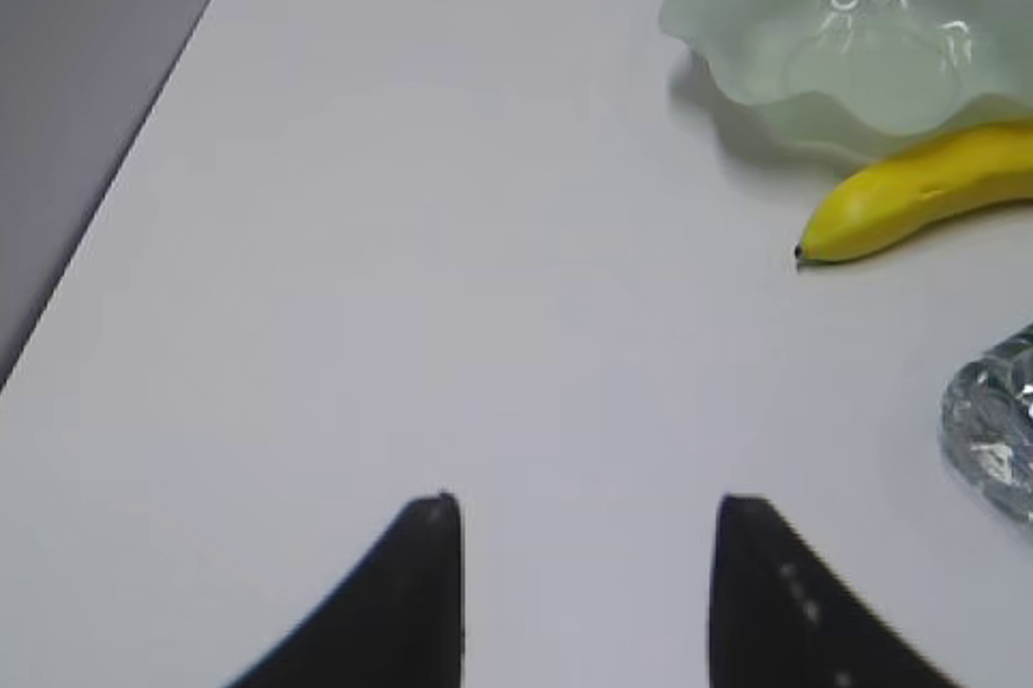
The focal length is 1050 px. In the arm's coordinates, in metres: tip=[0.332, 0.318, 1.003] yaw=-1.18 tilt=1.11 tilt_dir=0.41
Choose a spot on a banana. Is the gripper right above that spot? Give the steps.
Banana: at (1010, 181)
Spot straight below the gripper: below the image
Offset right in the image ≈ 0.186 m
Offset up in the image ≈ 0.297 m
Image right, in the arm's axes = (cos(yaw), sin(yaw)) = (cos(-1.18), sin(-1.18)) = (0.381, -0.925)
Image up, in the arm's axes = (-sin(yaw), cos(yaw)) = (0.925, 0.381)
Move = offset right × image right + offset up × image up = 0.186 × (0.381, -0.925) + 0.297 × (0.925, 0.381) = (0.346, -0.059) m
Goal = tip + move = (0.332, 0.318) + (0.346, -0.059) = (0.678, 0.259) m
Length of the move = √(0.346² + (-0.059)²) = 0.351 m
Lined up (within 0.02 m)? 0.351 ≥ 0.02, so no
